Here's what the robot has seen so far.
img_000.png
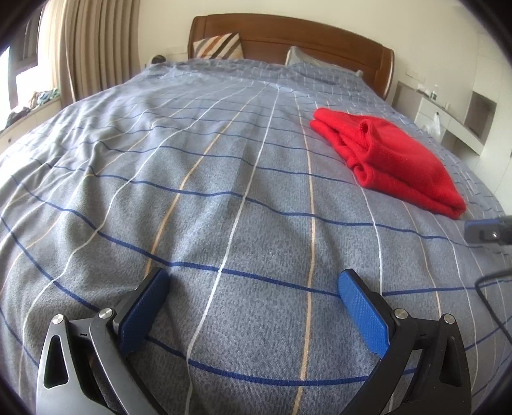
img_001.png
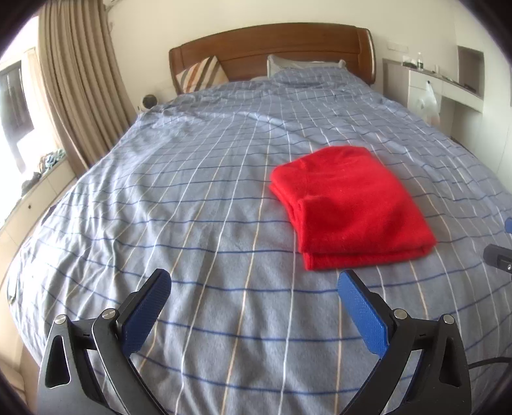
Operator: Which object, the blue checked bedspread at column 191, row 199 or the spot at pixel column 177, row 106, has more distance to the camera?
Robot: the spot at pixel column 177, row 106
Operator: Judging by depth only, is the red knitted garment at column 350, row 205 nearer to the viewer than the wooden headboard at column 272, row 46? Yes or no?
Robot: yes
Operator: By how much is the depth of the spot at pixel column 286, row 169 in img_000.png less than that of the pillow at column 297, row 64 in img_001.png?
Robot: 1051 millimetres
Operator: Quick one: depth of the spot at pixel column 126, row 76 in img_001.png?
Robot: 1524 millimetres
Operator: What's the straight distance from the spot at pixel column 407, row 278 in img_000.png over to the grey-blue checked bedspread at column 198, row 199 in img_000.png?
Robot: 147 millimetres
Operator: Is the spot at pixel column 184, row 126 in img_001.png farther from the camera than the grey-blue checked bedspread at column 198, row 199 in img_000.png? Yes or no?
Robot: yes
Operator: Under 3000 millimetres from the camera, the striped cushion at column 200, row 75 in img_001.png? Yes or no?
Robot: yes
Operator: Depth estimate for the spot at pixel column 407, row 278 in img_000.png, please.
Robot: 95 millimetres
